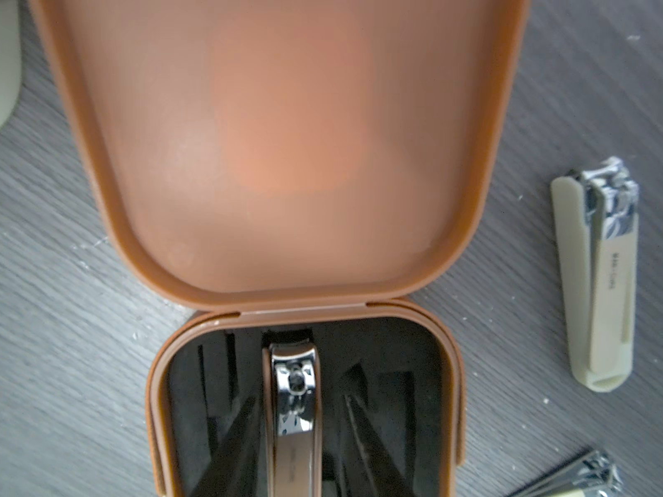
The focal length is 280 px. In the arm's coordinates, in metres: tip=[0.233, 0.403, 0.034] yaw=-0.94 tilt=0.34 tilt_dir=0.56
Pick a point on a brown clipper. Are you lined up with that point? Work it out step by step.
Brown clipper: at (294, 408)
Spot straight below the gripper: (312, 408)
Gap right in the image: about -0.005 m
Gap up in the image: about 0.010 m
Image right, in the arm's axes = (cos(yaw), sin(yaw)) = (cos(-0.94), sin(-0.94)) = (0.590, -0.808)
Image up, in the arm's axes = (-sin(yaw), cos(yaw)) = (0.808, 0.590)
Move = gap right * image right + gap up * image up = -0.005 * (0.590, -0.808) + 0.010 * (0.808, 0.590) = (0.005, 0.010) m
Goal = tip + move = (0.233, 0.403) + (0.005, 0.010) = (0.238, 0.413) m
Length of the move = sqrt(0.005^2 + 0.010^2) = 0.011 m
Lined up (within 0.02 m)? 0.011 < 0.02, so yes
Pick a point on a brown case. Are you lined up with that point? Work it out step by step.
Brown case: at (288, 150)
Spot straight below the gripper: (312, 408)
Gap right in the image: about -0.008 m
Gap up in the image: about 0.078 m
Image right, in the arm's axes = (cos(yaw), sin(yaw)) = (cos(-0.94), sin(-0.94)) = (0.590, -0.808)
Image up, in the arm's axes = (-sin(yaw), cos(yaw)) = (0.808, 0.590)
Move = gap right * image right + gap up * image up = -0.008 * (0.590, -0.808) + 0.078 * (0.808, 0.590) = (0.058, 0.052) m
Goal = tip + move = (0.233, 0.403) + (0.058, 0.052) = (0.291, 0.455) m
Length of the move = sqrt(0.058^2 + 0.052^2) = 0.078 m
Lined up (within 0.02 m)? 0.078 >= 0.02, so no
